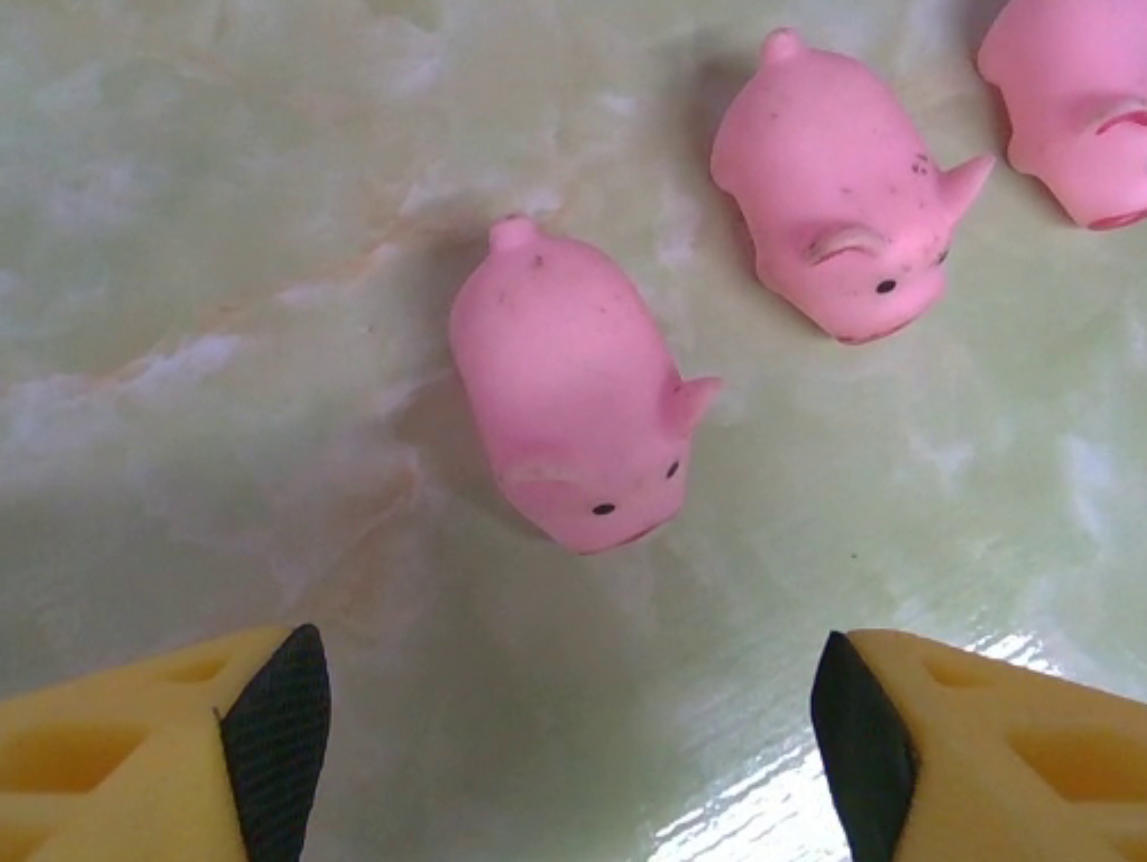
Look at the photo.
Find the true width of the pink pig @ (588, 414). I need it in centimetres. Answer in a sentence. The width across the pink pig @ (588, 414) works out to 3.0 centimetres.
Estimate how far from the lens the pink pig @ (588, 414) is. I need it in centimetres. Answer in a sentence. From where the picture was taken, the pink pig @ (588, 414) is about 12.1 centimetres away.
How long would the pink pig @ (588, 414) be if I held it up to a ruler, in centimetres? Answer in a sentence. The true length of the pink pig @ (588, 414), not its pixel size, is 4.4 centimetres.
